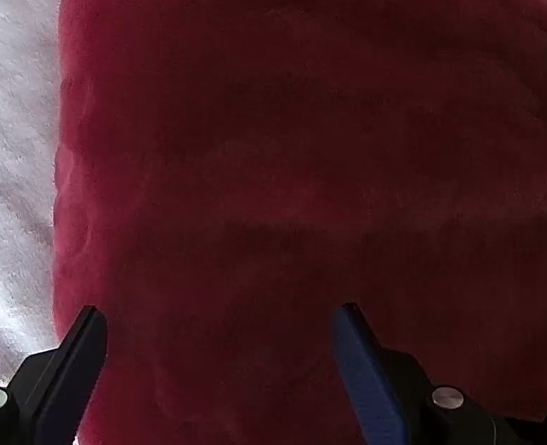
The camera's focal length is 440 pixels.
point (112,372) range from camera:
12.9 centimetres
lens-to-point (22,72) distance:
20.5 centimetres
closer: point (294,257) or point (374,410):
Point (374,410)
